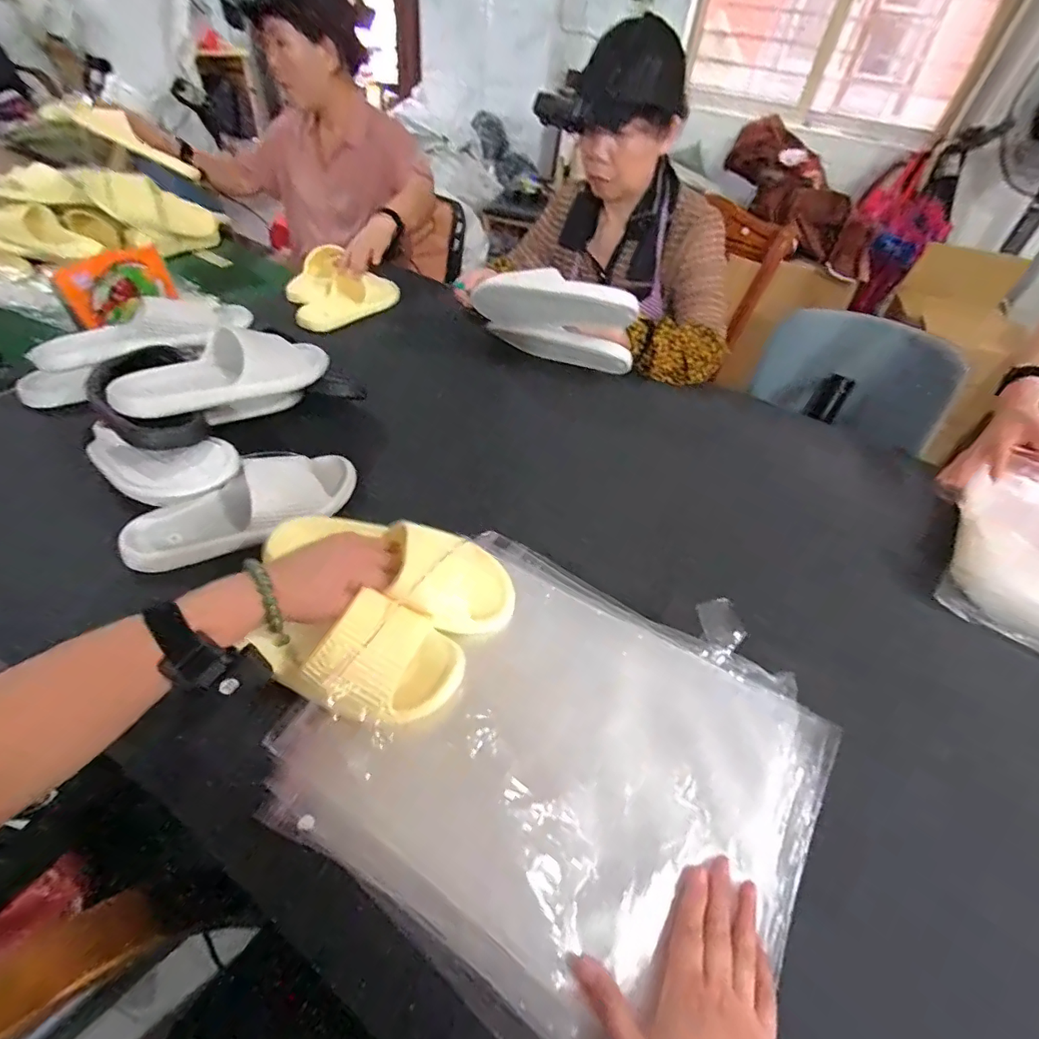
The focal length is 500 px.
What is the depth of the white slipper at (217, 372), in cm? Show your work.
Edge pixels: (106, 395), (322, 349)
True size across the view ≈ 28.7 cm
Size in the image = √((322 − 106)² + (395 − 349)²) = 221 px
Distance = focal length × true size ÷ size in the image = 500 × 28.7 ÷ 221 = 64.9 cm
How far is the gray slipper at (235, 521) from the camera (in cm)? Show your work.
Edge pixels: (118, 553), (350, 462)
True size across the view ≈ 30.1 cm
Size in the image = √((350 − 118)² + (553 − 462)²) = 249 px
Distance = focal length × true size ÷ size in the image = 500 × 30.1 ÷ 249 = 60.4 cm
